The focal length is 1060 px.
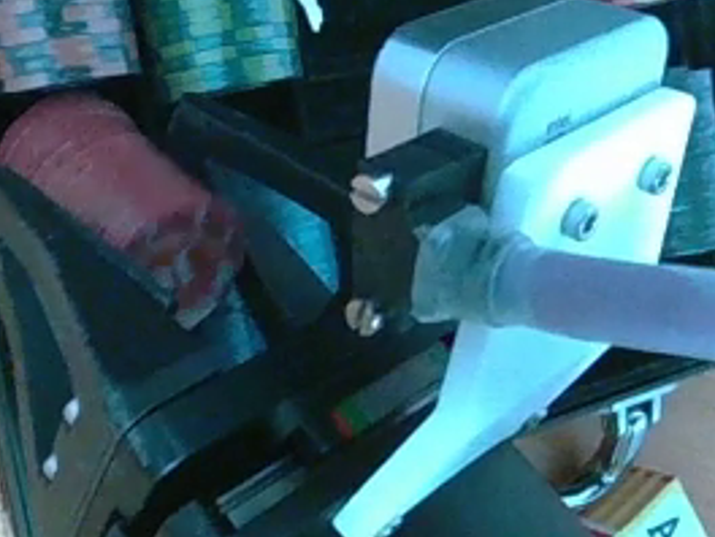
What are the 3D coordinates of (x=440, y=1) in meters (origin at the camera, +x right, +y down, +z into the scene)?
(0.025, -0.083, 0.332)

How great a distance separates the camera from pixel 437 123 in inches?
5.57

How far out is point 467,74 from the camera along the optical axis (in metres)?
0.14

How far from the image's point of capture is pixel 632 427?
34.9 centimetres

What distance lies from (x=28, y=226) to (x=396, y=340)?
0.07 meters

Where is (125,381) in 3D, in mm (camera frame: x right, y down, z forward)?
(-37, 18, 165)

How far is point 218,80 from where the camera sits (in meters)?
0.26

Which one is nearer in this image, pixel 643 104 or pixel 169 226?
pixel 643 104

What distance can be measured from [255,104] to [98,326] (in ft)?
0.41

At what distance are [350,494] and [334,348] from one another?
0.99 inches

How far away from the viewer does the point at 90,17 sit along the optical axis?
0.23 metres

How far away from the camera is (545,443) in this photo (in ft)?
1.19

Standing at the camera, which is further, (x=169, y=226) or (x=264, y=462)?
(x=169, y=226)

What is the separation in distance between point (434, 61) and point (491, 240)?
0.080 feet

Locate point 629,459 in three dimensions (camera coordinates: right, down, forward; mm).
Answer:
(86, 61, 358)

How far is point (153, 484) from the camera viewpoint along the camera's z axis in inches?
6.41

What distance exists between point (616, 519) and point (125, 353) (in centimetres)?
23.3

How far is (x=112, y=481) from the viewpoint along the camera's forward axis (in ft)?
0.56

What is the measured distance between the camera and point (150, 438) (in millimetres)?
162

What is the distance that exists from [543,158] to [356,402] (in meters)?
0.06
